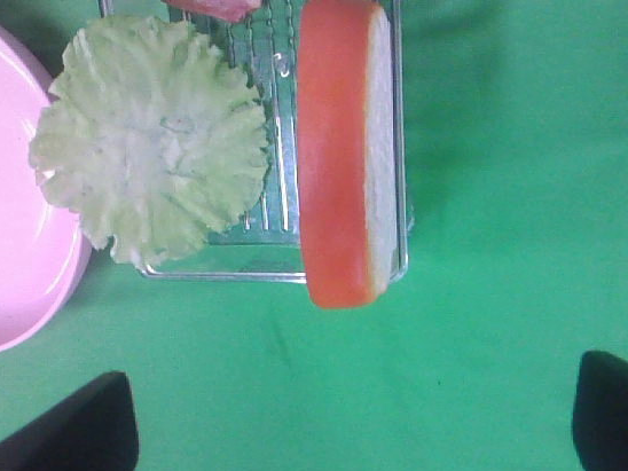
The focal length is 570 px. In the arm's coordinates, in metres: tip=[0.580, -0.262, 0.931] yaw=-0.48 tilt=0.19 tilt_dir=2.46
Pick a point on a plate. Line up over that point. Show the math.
Plate: at (34, 251)
Going straight down, the gripper lands at: (377, 290)
Gap right in the picture ≈ -0.219 m
Gap up in the picture ≈ -0.044 m (as if seen from straight overhead; perspective puts the point's pixel above the landing spot)
Picture right, in the arm's axes = (cos(yaw), sin(yaw)) = (cos(-0.48), sin(-0.48)) = (0.887, -0.462)
Picture up, in the arm's axes = (-sin(yaw), cos(yaw)) = (0.462, 0.887)
Move = gap right * picture right + gap up * picture up = -0.219 * (0.887, -0.462) + (-0.044) * (0.462, 0.887) = (-0.215, 0.062) m
New position = tip + move = (0.580, -0.262) + (-0.215, 0.062) = (0.365, -0.200) m
Length of the move = sqrt((-0.215)^2 + 0.062^2) = 0.224 m
Lined up before the move (within 0.02 m)? 0.224 >= 0.02, so no
